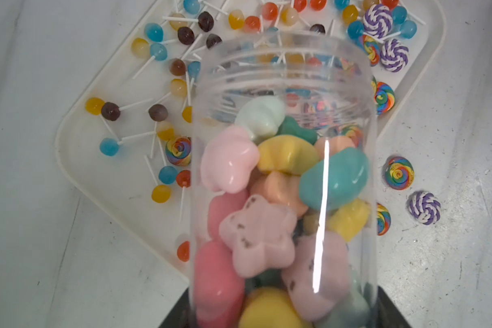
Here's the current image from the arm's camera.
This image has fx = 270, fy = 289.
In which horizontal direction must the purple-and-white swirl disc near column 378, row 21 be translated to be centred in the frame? Left.
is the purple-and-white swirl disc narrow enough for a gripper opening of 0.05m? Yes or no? Yes.
